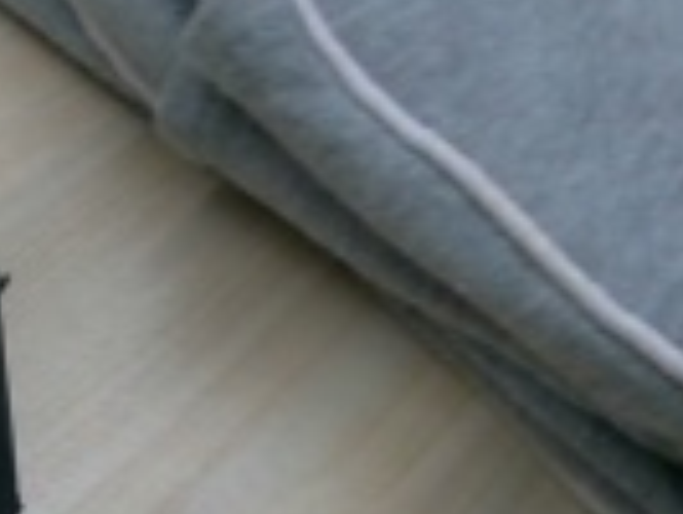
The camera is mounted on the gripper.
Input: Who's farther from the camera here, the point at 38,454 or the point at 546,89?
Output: point at 546,89
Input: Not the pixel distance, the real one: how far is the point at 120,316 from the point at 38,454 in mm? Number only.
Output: 22
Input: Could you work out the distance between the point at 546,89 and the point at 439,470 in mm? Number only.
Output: 61
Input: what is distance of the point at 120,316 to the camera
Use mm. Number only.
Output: 147
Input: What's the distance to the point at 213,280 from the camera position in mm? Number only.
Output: 153
